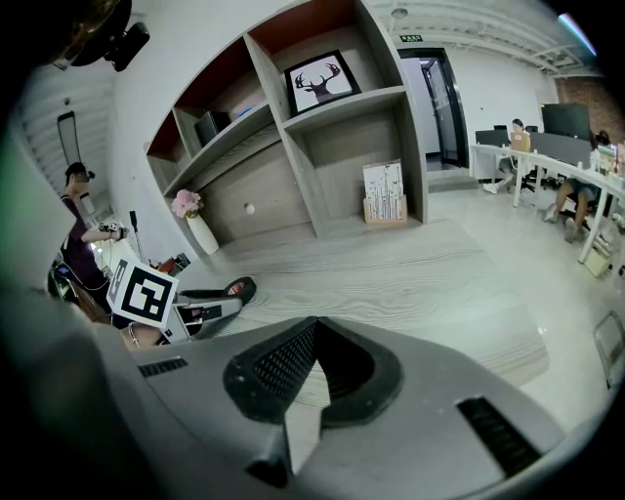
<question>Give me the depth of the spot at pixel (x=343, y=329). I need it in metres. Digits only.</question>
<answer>0.084</answer>
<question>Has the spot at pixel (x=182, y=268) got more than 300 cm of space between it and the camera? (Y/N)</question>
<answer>N</answer>
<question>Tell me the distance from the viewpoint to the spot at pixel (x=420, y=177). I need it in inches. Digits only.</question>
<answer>9.7</answer>
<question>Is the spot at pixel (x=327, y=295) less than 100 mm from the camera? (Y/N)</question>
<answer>N</answer>
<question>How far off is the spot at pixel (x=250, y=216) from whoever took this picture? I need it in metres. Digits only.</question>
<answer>0.568</answer>
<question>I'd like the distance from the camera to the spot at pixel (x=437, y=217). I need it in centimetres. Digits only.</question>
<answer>28.8</answer>
